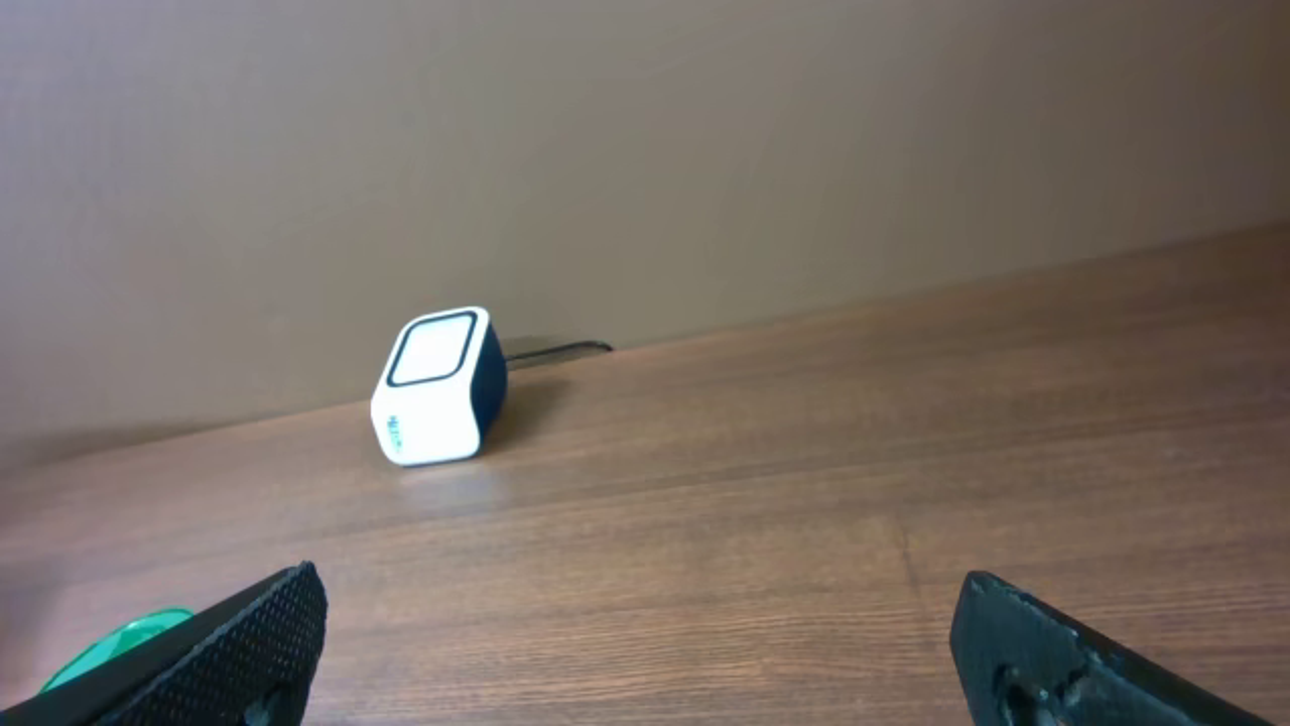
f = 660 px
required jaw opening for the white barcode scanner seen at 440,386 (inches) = 4.5
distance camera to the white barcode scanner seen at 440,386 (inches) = 20.2
